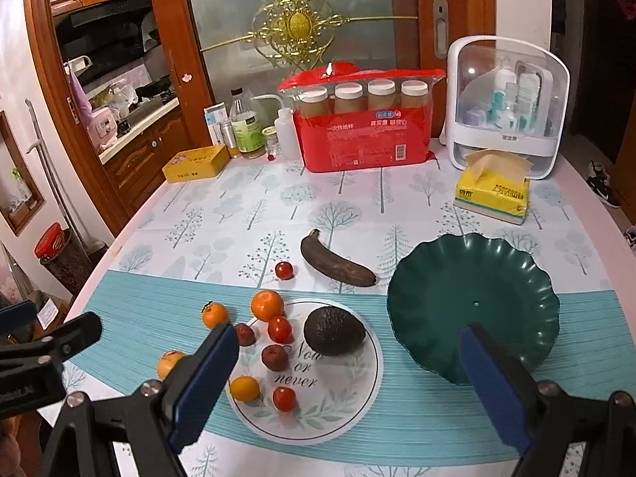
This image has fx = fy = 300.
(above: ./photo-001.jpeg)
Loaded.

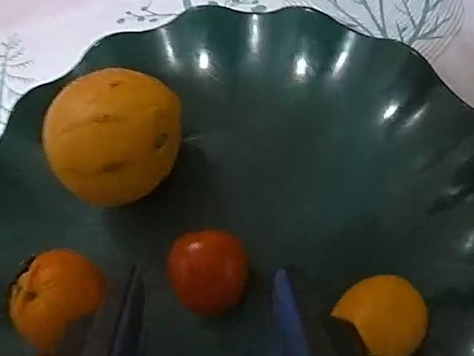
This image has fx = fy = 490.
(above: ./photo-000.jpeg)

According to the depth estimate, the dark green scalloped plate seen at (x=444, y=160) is 0.160 m from the camera.
